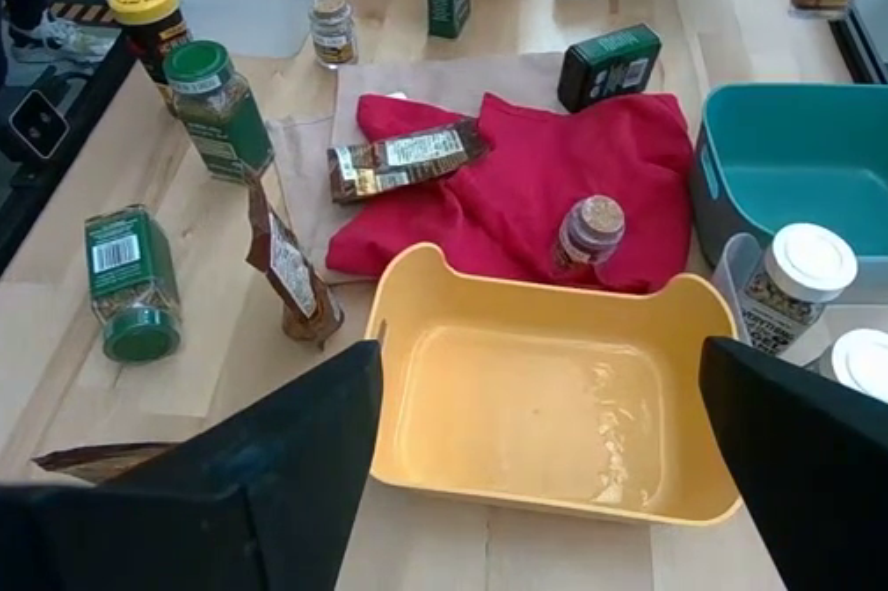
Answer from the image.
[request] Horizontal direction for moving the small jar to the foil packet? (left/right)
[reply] Left.
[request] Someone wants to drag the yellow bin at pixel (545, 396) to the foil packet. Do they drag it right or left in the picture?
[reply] Left.
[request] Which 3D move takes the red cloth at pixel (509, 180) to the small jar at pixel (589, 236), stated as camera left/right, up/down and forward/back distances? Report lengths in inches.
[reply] Right: 2.0 inches, down: 1.9 inches, back: 2.6 inches.
